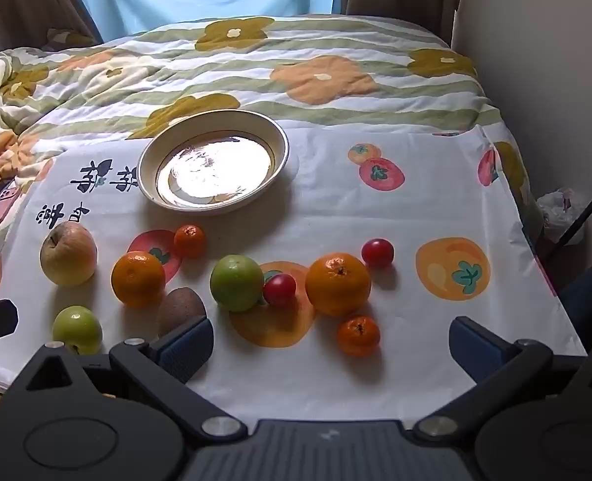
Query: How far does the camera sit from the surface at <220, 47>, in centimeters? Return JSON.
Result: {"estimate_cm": 113.1}
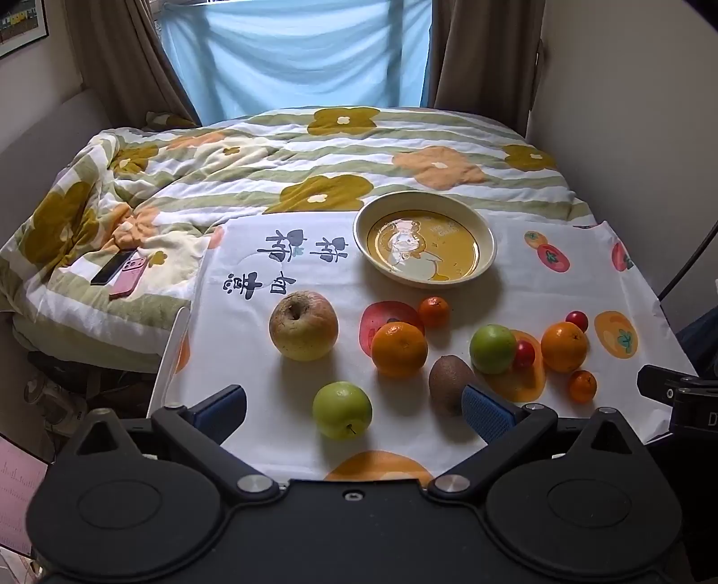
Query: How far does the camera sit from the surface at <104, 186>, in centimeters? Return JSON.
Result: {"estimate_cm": 82.5}
